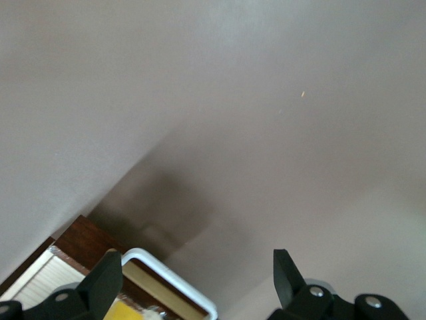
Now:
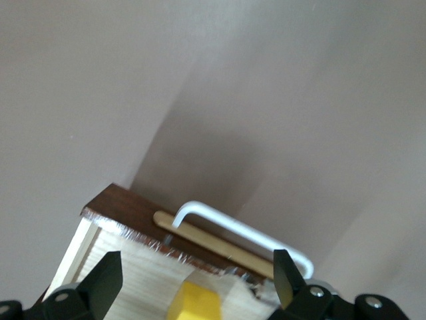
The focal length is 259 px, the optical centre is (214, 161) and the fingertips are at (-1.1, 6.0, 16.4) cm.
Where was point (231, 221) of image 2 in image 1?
[164, 269]
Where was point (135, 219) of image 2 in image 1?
[90, 255]
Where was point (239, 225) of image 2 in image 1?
[169, 274]
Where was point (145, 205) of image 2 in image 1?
[102, 242]
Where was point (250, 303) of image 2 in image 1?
out of view
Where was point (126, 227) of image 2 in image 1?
[81, 265]
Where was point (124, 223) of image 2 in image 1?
[80, 261]
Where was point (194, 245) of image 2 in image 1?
[131, 283]
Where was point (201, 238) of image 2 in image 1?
[137, 278]
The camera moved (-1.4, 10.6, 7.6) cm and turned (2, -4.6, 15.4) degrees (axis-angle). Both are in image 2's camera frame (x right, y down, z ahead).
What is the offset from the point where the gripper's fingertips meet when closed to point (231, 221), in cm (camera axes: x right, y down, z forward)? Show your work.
In image 1: (164, 269)
Lens distortion: small
Corrected for the turn = (164, 269) rotated by (-2, 4.6, -15.4) degrees = (216, 286)
Disparity in y = 286 − 221 = 65 px
Pixels from centre = 286 − 161 = 125 px
Depth = (focal length × move down − pixels from centre × move ahead) ÷ disparity = (259 × 10.6 − 125 × 7.6) ÷ 65 = (2745.4 − 950) ÷ 65 = 1795.4 ÷ 65 = 27.6 cm
Right of the camera = (x − centre x) × depth ÷ focal length = (231 − 214) × 27.6 ÷ 259 = 1.8 cm
Down from the camera = (y − centre y) × depth ÷ focal length = (221 − 161) × 27.6 ÷ 259 = 6.4 cm
Offset = (right, down, depth) − fingertips = (1.8, 6.4, 27.6) − (-1.1, 6.0, 16.4) = (2.9, 0.4, 11.2) cm
Would closing now pinch that exact spot? no
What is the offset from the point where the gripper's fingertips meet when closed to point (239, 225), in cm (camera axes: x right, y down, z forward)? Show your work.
In image 1: (169, 274)
Lens distortion: small
Corrected for the turn = (169, 274) rotated by (-2, 4.6, -15.4) degrees = (222, 289)
Disparity in y = 289 − 225 = 64 px
Pixels from centre = 289 − 161 = 128 px
Depth = (focal length × move down − pixels from centre × move ahead) ÷ disparity = (259 × 10.6 − 128 × 7.6) ÷ 64 = (2745.4 − 972.8) ÷ 64 = 1772.6 ÷ 64 = 27.7 cm
Right of the camera = (x − centre x) × depth ÷ focal length = (239 − 214) × 27.7 ÷ 259 = 2.7 cm
Down from the camera = (y − centre y) × depth ÷ focal length = (225 − 161) × 27.7 ÷ 259 = 6.8 cm
Offset = (right, down, depth) − fingertips = (2.7, 6.8, 27.7) − (-1.1, 6.0, 16.4) = (3.8, 0.8, 11.3) cm
Would closing now pinch that exact spot? no
